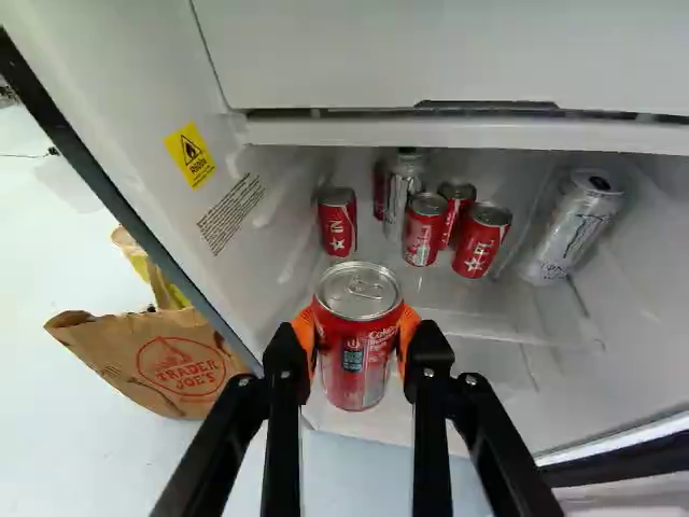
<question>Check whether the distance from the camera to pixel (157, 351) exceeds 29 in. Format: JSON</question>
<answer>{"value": false}</answer>
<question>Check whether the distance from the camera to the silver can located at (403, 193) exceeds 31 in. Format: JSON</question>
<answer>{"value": false}</answer>
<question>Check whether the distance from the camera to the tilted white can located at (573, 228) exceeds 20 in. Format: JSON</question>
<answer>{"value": false}</answer>
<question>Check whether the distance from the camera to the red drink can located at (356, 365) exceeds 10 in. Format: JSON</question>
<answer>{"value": false}</answer>
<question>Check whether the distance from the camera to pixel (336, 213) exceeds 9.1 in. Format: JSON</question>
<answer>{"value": true}</answer>
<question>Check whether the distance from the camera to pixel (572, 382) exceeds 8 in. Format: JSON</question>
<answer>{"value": true}</answer>
